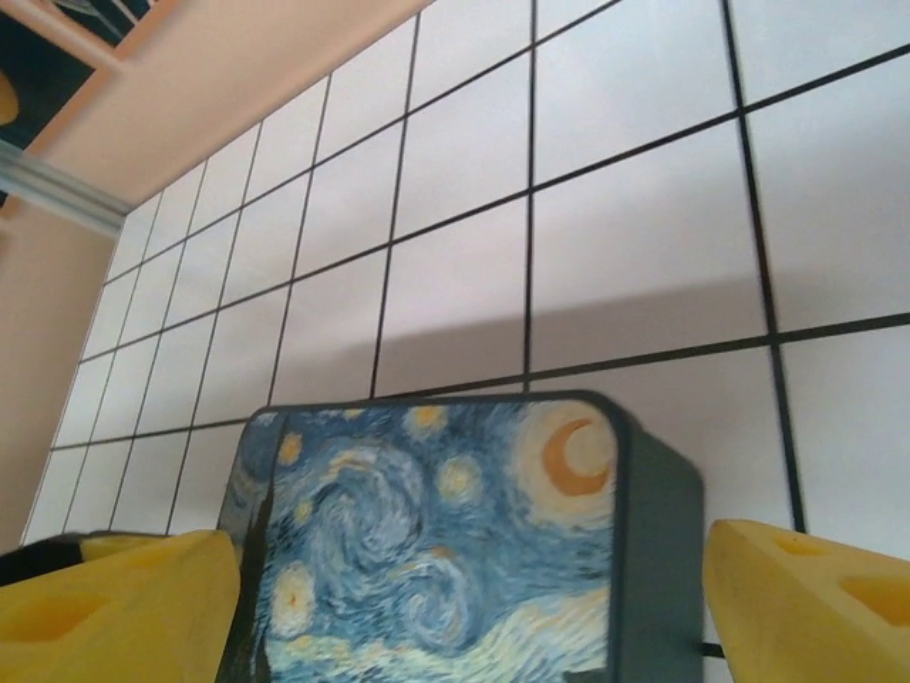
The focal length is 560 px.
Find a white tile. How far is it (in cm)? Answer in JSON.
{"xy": [636, 74], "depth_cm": 26.8}
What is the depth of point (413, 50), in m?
0.403
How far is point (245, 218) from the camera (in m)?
0.487
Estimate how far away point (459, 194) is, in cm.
32.1
